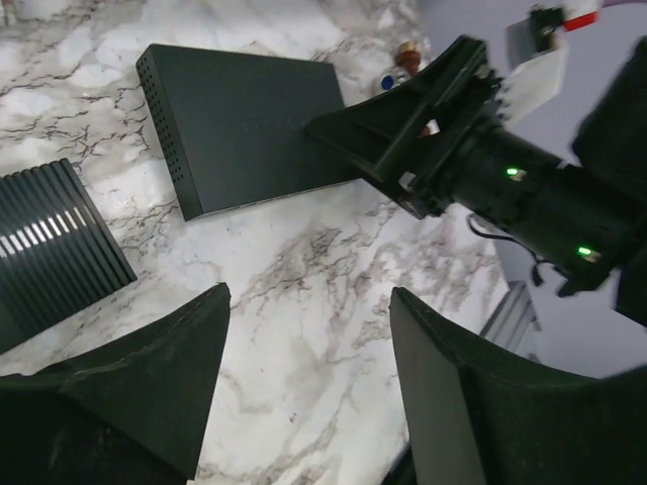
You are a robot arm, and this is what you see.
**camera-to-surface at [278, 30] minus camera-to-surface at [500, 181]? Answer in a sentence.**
The surface at [278, 30] is 8.9 cm farther back.

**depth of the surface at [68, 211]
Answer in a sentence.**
The depth is 17.7 cm.

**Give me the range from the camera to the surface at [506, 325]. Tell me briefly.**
Looks like 55.7 cm.

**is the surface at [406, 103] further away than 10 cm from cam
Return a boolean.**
true

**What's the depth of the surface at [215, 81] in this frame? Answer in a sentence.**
Its depth is about 24.4 cm.

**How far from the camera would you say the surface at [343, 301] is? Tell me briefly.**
Roughly 33.4 cm from the viewpoint.

